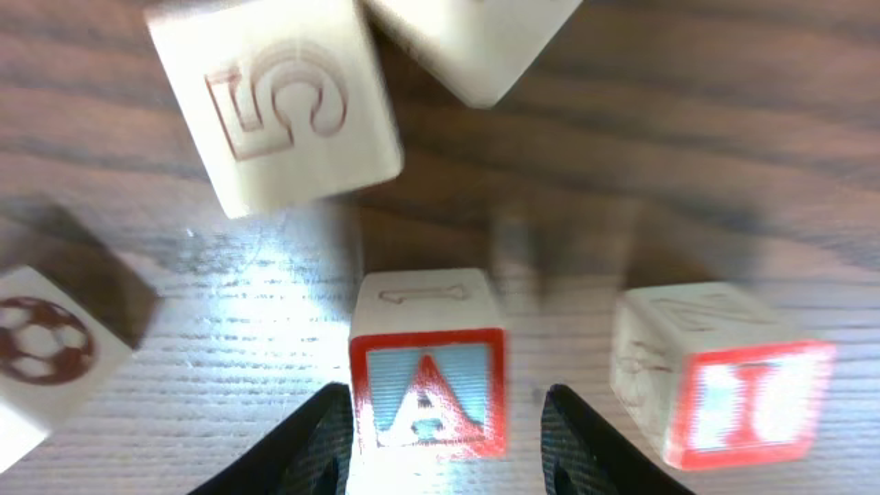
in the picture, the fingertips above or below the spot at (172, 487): above
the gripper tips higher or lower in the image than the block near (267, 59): lower
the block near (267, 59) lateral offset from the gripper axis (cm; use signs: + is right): -2.4
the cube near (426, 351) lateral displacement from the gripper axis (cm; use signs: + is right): -0.2
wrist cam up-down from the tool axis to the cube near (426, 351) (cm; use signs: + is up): +1.9
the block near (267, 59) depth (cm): 6.4
